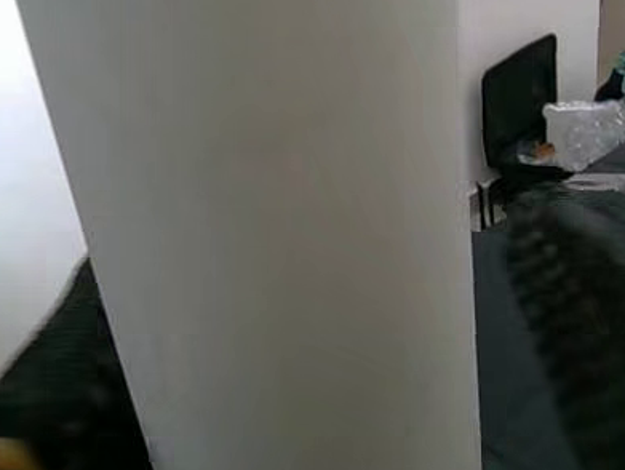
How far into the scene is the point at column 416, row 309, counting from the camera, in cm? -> Measured from the camera, the point at column 416, row 309 is 6.2 cm away.
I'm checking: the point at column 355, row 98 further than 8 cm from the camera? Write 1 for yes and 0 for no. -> 0
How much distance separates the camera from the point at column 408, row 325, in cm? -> By my estimate, the point at column 408, row 325 is 6.1 cm from the camera.
